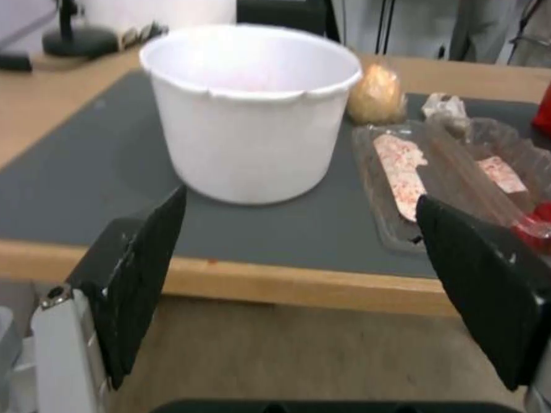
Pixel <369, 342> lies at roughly 112.1 centimetres from the camera.
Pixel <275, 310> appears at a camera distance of 119.3 centimetres.
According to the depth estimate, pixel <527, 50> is 198.7 centimetres from the camera.
